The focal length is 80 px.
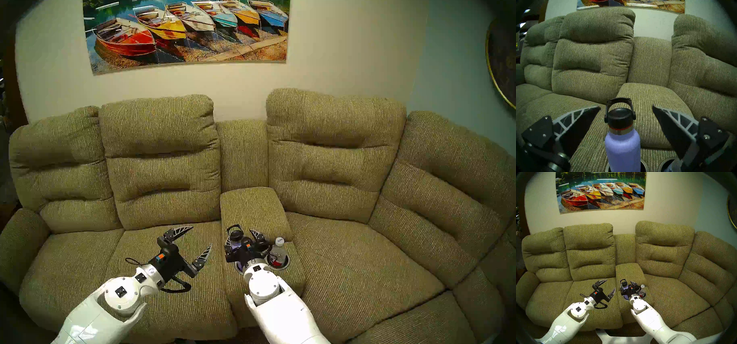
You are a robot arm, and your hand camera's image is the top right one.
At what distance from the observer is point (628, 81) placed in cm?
60.9

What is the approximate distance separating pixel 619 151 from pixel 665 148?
18.8cm

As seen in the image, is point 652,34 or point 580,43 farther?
point 652,34

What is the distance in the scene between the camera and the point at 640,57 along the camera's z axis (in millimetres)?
581

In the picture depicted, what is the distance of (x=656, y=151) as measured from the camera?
21.9cm

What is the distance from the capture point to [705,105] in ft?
1.288

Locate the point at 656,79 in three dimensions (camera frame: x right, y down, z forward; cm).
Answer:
(21.7, -3.2, 58.3)

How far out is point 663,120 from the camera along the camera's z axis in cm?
8.5

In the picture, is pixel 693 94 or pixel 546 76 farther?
pixel 546 76

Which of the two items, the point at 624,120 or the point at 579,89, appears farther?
the point at 579,89

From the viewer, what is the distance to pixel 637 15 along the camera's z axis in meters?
0.754

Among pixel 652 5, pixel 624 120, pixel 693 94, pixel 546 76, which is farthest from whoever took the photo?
pixel 652 5

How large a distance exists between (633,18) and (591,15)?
278 millimetres

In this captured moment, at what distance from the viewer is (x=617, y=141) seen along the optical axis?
0.453 ft

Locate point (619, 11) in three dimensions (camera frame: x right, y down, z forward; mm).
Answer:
(-36, -448, 465)

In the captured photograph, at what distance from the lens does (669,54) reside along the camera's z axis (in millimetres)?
569

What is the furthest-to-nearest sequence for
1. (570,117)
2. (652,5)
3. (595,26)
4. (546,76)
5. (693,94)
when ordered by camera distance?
(652,5) → (546,76) → (595,26) → (693,94) → (570,117)

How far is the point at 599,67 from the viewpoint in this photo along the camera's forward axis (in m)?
0.524

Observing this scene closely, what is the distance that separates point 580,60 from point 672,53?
2.061 feet

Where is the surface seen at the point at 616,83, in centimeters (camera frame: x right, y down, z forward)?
(-5.4, -0.7, 51.6)

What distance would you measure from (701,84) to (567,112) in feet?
2.482

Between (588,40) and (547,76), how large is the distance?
0.459 m

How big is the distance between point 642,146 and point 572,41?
0.733 m
